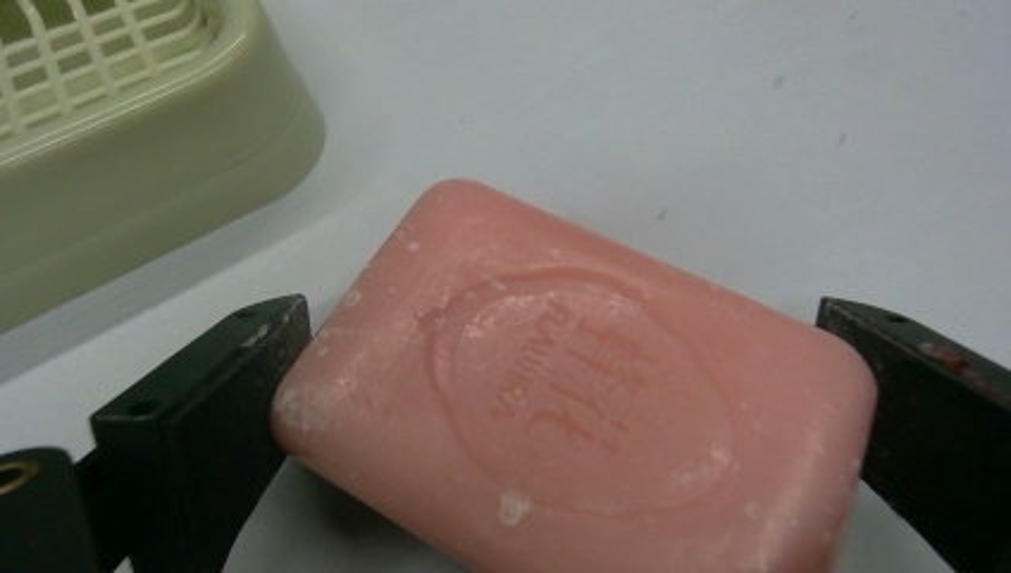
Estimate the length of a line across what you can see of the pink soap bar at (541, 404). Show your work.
Actual span ≈ 6.8 cm
Edge pixels: (333, 315), (840, 532)
Span in pixels = √((840 - 333)² + (532 - 315)²) = 551 px
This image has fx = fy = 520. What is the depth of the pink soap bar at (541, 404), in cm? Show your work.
Distance from the camera = focal length × actual span / span in pixels = 520 × 6.8 / 551 = 6.4 cm
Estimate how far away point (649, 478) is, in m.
0.06
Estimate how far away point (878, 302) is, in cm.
10.6
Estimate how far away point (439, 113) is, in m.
0.13
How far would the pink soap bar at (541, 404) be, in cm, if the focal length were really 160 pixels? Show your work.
Distance from the camera = focal length × actual span / span in pixels = 160 × 6.8 / 551 = 2.0 cm
